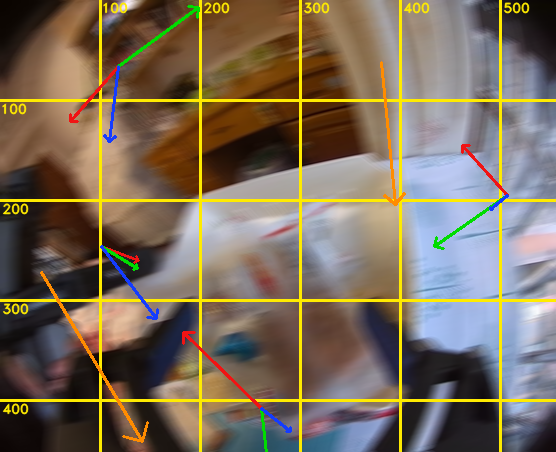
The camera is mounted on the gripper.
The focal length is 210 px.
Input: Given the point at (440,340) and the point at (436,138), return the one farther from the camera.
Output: The point at (436,138).
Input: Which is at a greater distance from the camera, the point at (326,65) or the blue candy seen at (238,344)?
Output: The point at (326,65).
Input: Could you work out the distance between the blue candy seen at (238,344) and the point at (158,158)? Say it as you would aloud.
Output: Forty-four inches.
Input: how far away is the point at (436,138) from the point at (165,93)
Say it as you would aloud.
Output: Sixty-one inches.
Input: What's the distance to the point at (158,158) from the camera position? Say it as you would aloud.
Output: Thirty-nine inches.
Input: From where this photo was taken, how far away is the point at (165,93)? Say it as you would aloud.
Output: Forty-one inches.
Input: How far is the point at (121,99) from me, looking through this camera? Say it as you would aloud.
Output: Thirty inches.
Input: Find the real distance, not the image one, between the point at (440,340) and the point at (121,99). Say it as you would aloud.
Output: Sixty inches.
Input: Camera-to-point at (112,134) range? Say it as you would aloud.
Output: Thirty-five inches.
